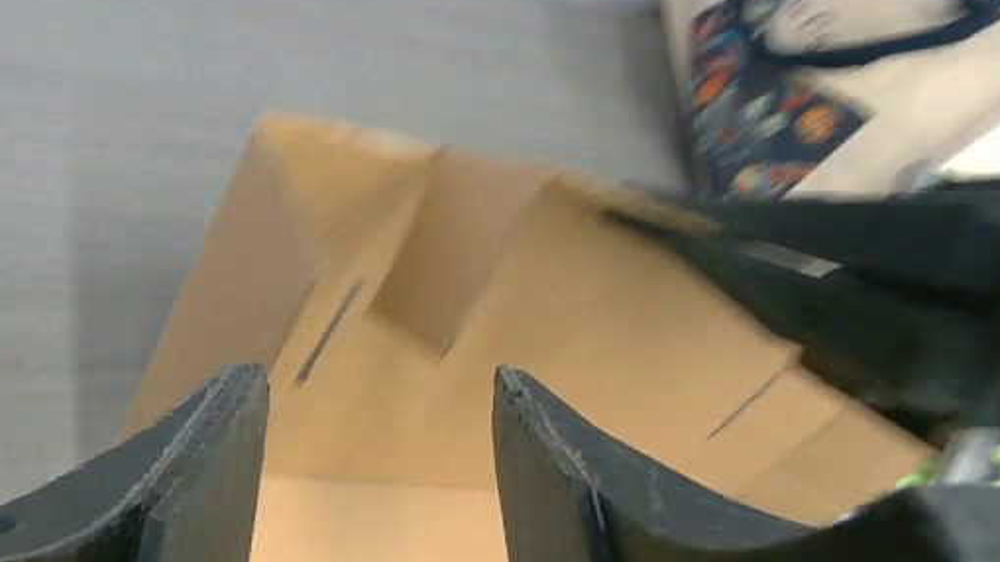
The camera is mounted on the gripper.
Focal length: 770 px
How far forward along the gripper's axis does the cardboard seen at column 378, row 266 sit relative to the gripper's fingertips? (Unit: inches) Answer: ~3.5 in
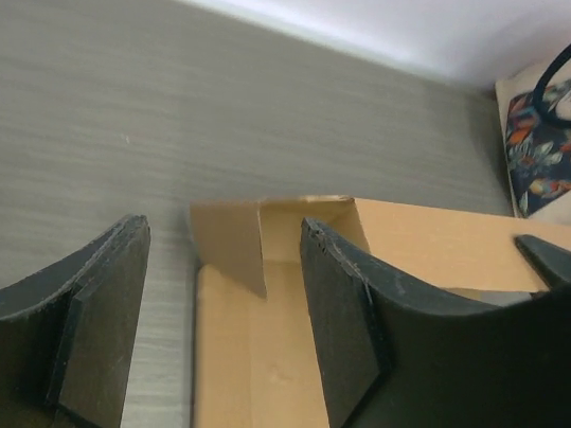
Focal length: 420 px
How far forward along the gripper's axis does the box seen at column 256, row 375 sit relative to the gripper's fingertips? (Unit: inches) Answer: ~0.9 in
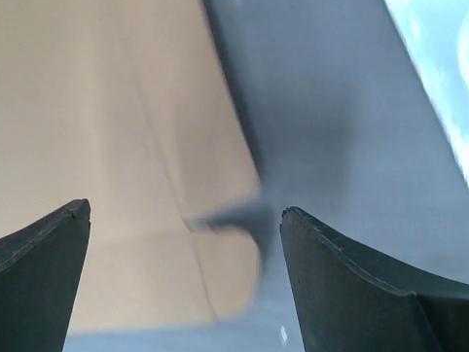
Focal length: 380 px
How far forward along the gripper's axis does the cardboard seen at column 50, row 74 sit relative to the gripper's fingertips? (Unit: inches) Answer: ~4.9 in
